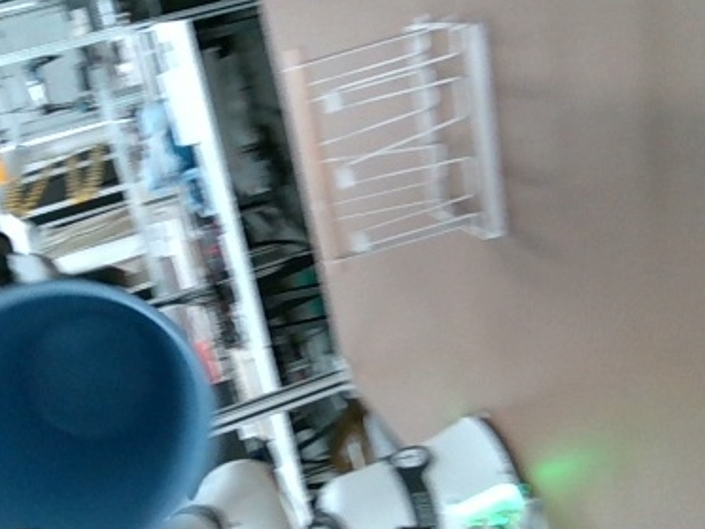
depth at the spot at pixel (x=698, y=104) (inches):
21.5
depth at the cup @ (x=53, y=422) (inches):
8.2
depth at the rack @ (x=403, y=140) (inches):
39.6
